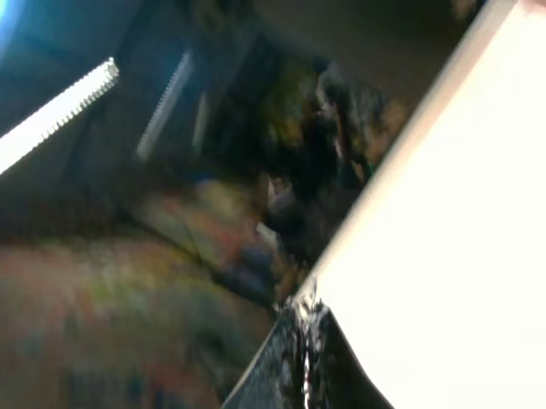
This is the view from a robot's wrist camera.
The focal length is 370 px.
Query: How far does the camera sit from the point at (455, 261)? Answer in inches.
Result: 14.2 inches
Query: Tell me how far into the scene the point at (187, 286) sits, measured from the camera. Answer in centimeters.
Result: 261.0 centimeters
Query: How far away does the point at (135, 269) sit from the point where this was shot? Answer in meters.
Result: 2.502 meters
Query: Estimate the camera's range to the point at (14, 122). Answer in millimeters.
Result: 2069 millimeters
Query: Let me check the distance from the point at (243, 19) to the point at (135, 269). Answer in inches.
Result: 70.3 inches
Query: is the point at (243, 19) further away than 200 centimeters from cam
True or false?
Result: True
